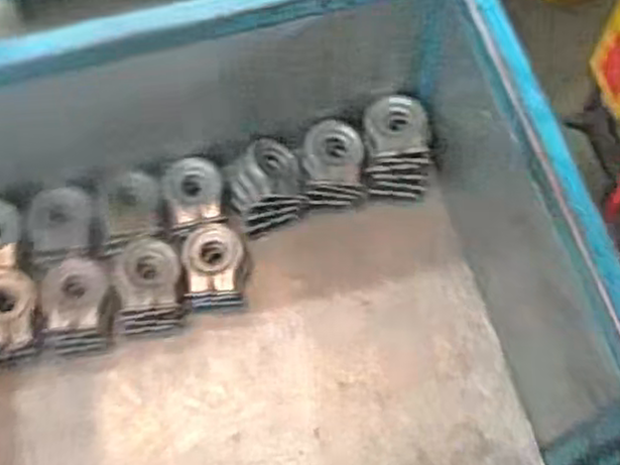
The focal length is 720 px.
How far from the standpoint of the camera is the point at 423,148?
1.151 m

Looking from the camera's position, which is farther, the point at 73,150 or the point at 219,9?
the point at 73,150

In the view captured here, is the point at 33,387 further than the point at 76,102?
No

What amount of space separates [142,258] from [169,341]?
0.132 metres

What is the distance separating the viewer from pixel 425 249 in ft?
3.781

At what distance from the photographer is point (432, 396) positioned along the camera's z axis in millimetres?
1055

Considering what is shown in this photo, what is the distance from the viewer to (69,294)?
108.2 centimetres

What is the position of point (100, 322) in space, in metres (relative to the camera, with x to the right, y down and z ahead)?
(-0.310, 0.133, 1.069)

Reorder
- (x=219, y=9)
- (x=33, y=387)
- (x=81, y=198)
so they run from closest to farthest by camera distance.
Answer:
(x=219, y=9) → (x=33, y=387) → (x=81, y=198)

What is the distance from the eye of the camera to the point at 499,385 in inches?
41.35

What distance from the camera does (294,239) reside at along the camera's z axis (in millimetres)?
1132

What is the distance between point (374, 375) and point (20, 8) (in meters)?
1.623

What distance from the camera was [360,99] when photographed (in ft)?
3.918

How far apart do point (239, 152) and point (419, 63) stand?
325 mm

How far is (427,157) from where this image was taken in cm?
116.5

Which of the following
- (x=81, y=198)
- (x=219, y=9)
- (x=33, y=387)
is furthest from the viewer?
(x=81, y=198)

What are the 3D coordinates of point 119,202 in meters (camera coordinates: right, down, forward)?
(-0.302, -0.048, 1.146)

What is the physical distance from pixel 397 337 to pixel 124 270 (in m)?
0.427

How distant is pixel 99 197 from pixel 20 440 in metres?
0.381

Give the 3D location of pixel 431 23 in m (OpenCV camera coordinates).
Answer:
(0.190, -0.325, 1.123)

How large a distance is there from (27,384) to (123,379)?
13.7 cm

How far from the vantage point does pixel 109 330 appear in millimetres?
1070

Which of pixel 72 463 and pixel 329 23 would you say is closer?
pixel 72 463
